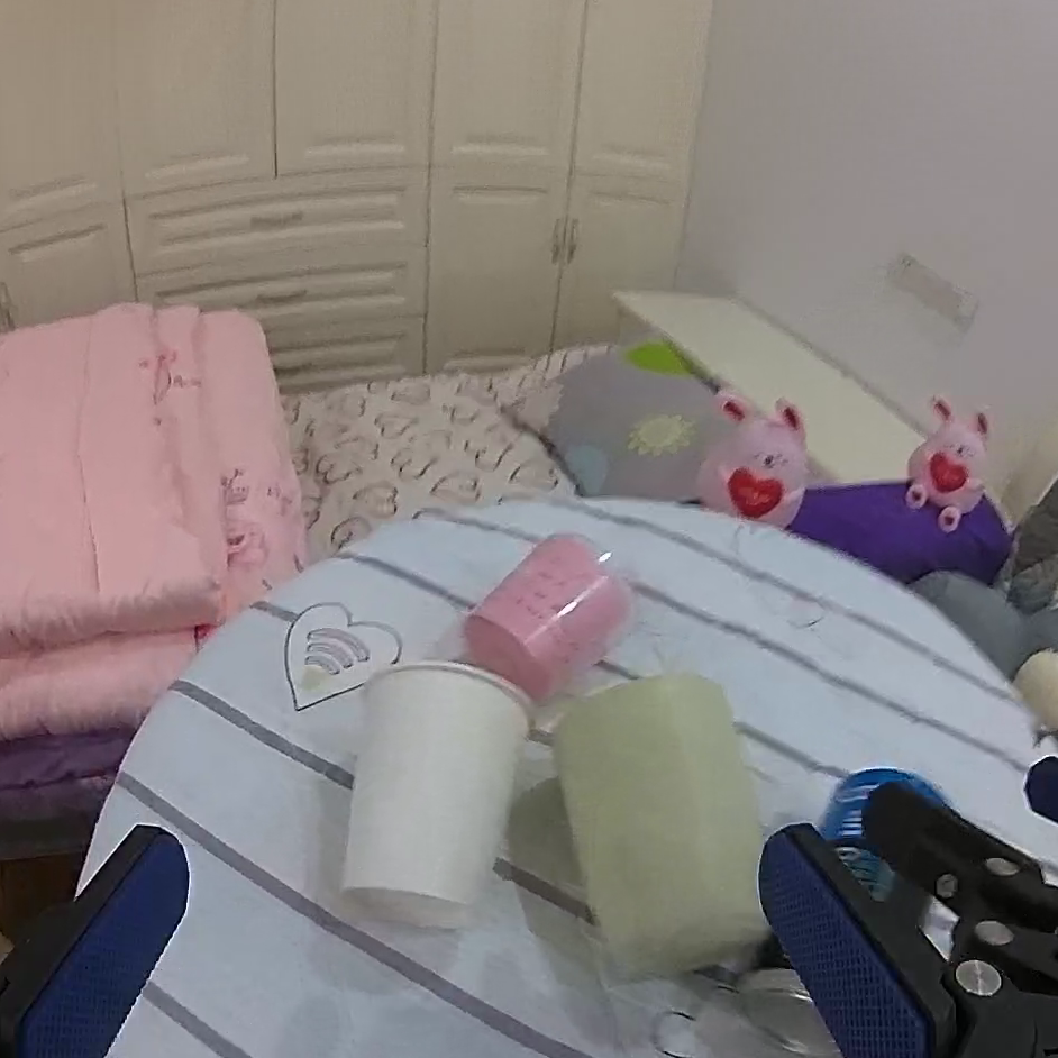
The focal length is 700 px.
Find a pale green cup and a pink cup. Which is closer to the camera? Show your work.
Pale green cup: pixel (658, 824), depth ≈ 23.3 cm
Pink cup: pixel (550, 622), depth ≈ 31.7 cm
Comparison: 23.3 < 31.7
Closer to the camera: pale green cup
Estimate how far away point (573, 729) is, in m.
0.27
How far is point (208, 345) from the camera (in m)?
1.15
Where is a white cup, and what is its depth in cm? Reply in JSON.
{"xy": [430, 796], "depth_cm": 24.2}
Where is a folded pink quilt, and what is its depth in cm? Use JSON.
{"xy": [12, 566], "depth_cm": 63.3}
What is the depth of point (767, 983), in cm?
20.5
